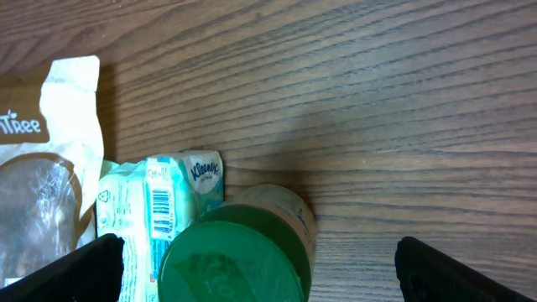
### how much further does the gripper need to advance to be level with the green-lidded jar
Along where the gripper points, the separation between its tips and the green-lidded jar is 10 mm.

### How far does the TCP still need to travel forward to reach the level of the teal packet at pixel (x=159, y=192)?
The approach-axis offset between the TCP and the teal packet at pixel (x=159, y=192) is 61 mm.

### How far must the jaws travel forward to reach the level of the Pantree pouch at pixel (x=51, y=137)?
Along the gripper's pointing direction, the Pantree pouch at pixel (x=51, y=137) lies ahead of the fingertips by 116 mm.

